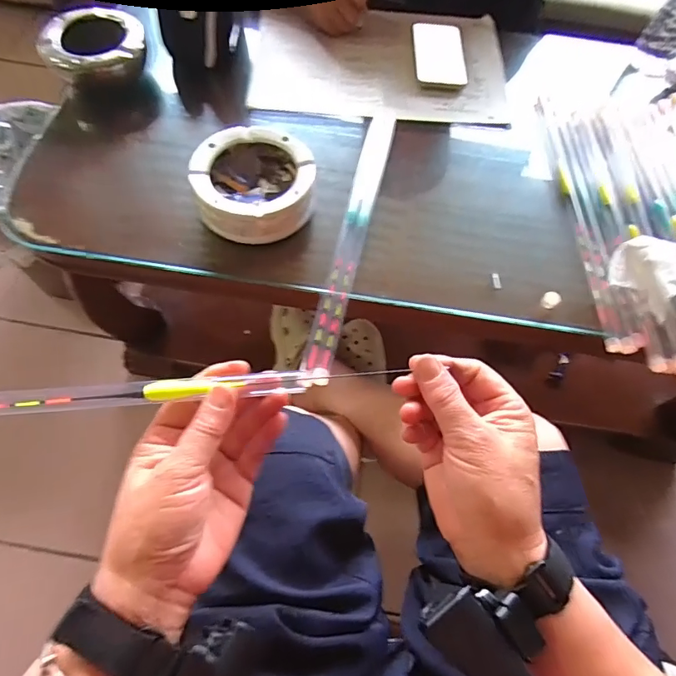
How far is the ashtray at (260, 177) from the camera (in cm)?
55.0
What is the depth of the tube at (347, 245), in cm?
55.7
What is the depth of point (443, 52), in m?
0.727
